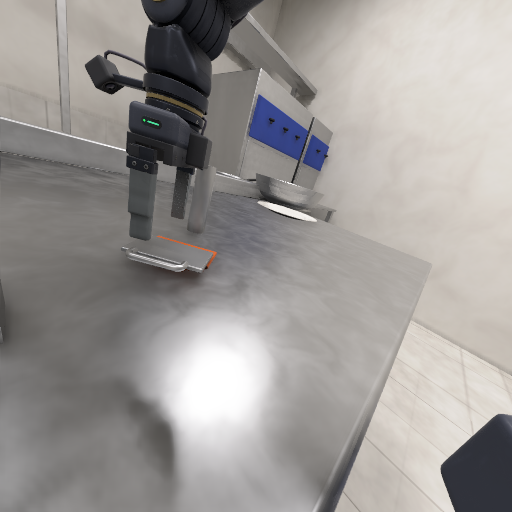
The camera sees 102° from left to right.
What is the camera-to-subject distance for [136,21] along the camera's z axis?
89.05 inches

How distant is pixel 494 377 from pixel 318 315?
276.3cm

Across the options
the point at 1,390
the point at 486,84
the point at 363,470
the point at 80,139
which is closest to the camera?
the point at 1,390

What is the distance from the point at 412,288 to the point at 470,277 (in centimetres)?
238.0

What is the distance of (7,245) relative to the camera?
0.705ft

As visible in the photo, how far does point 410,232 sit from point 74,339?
115.81 inches

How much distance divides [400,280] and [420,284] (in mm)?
72

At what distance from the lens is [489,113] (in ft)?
6.222

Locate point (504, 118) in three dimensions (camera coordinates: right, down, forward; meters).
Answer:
(2.231, -1.234, 1.840)

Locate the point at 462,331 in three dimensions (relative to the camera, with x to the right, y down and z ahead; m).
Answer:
(2.148, 0.785, 2.132)

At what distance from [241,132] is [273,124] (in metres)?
0.364

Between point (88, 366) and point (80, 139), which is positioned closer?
point (88, 366)

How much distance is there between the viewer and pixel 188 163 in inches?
9.71

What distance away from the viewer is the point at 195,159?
0.803 ft

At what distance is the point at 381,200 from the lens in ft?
8.295

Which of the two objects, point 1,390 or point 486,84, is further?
point 486,84

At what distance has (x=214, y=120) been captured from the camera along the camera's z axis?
7.229 feet

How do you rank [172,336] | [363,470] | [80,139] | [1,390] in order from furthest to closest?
[363,470], [80,139], [172,336], [1,390]

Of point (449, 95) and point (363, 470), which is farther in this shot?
point (449, 95)

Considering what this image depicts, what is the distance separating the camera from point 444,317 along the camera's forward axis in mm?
2219

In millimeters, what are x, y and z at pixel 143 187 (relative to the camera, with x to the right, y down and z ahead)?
(-113, -69, 205)

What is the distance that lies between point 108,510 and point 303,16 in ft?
15.473

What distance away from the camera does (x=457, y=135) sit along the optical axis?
2.046 meters
